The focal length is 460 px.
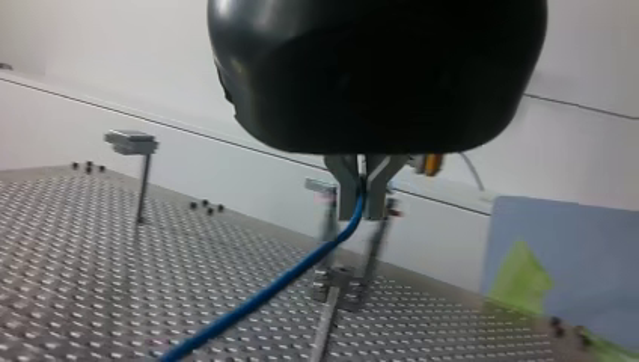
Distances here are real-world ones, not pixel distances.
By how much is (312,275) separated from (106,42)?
1486mm

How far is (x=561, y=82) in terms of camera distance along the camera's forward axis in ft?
3.618

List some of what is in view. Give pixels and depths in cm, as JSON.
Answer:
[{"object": "post", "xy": [374, 254], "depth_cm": 23.8}]

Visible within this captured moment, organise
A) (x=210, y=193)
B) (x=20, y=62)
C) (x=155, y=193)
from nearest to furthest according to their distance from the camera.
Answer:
(x=155, y=193) → (x=210, y=193) → (x=20, y=62)

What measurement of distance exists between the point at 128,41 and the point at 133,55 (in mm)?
50

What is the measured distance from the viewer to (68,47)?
171.8cm

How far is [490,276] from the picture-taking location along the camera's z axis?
0.778 meters

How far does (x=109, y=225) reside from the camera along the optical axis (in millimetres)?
564

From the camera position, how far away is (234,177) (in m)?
1.241

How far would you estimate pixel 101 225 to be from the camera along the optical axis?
0.559m

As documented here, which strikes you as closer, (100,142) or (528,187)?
(528,187)

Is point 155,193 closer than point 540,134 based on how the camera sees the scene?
Yes

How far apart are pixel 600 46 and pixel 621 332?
0.715 metres

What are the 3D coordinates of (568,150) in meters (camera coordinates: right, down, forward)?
(0.588, -0.109, 1.108)

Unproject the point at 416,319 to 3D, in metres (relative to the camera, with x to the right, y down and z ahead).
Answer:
(0.101, 0.136, 0.504)

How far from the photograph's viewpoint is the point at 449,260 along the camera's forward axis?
1.073 meters

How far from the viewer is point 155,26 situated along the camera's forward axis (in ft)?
5.118

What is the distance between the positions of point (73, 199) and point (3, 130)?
1183 mm
